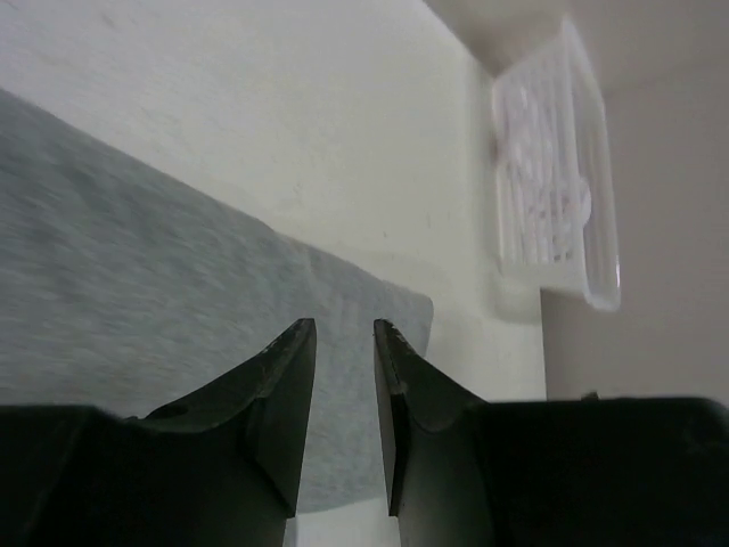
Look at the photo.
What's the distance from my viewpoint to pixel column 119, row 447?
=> 1.5 in
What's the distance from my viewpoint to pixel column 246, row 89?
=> 10.7 in
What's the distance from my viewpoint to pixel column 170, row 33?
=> 9.3 in
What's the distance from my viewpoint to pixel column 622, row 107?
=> 27.2 in
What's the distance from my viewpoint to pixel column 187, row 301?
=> 9.1 in
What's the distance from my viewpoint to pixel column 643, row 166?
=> 26.3 in
